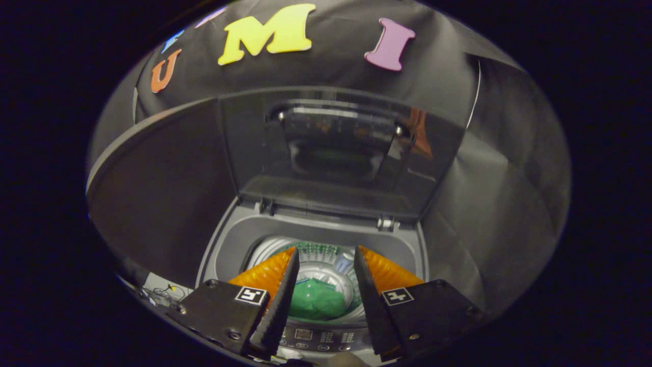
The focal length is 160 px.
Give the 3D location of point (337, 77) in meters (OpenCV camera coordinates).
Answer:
(0.021, -0.397, 0.412)

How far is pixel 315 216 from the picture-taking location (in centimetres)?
28.9

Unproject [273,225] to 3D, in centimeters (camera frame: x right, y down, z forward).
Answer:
(-10.6, 8.4, 28.5)

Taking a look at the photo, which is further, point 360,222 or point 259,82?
point 259,82

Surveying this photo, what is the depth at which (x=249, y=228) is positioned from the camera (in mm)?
278

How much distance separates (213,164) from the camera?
290 mm

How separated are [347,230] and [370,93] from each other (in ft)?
1.59

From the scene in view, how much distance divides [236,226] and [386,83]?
24.12 inches

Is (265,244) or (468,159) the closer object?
(265,244)

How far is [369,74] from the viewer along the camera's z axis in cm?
39.5

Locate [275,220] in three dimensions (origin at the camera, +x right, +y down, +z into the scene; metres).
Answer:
(-0.100, 0.073, 0.278)

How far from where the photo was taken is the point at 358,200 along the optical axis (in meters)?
0.27

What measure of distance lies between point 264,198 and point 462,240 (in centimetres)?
63.6

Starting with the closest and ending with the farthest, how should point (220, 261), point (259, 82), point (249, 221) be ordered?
1. point (220, 261)
2. point (249, 221)
3. point (259, 82)

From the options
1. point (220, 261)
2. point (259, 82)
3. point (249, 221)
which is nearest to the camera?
point (220, 261)

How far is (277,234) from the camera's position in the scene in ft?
0.99

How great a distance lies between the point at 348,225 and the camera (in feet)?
0.94

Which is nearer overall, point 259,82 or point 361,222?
point 361,222

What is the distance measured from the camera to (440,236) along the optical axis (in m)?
0.53

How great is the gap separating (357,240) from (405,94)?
53.3 cm

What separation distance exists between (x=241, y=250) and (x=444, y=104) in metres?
0.76

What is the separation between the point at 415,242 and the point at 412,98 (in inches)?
20.12

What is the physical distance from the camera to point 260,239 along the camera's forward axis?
30.3 cm
